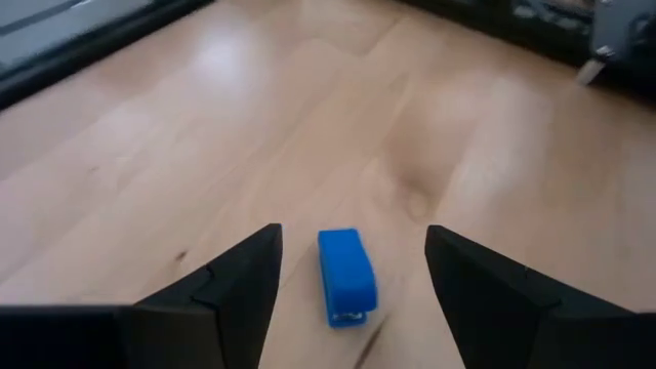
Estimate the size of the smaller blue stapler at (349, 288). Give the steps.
Physical size ≈ 3.8 cm
Endpoints: (342, 230), (354, 324)
Size in pixels = √((354 - 342)² + (324 - 230)²) = 95 px
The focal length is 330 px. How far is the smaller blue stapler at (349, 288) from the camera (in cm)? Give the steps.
Depth = focal length × physical size / size in pixels = 330 × 3.8 / 95 = 13.2 cm
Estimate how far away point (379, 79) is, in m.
0.240
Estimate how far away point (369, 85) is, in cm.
23.5
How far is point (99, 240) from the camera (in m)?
0.146
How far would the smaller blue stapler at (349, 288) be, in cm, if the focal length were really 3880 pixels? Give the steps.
Depth = focal length × physical size / size in pixels = 3880 × 3.8 / 95 = 155.2 cm
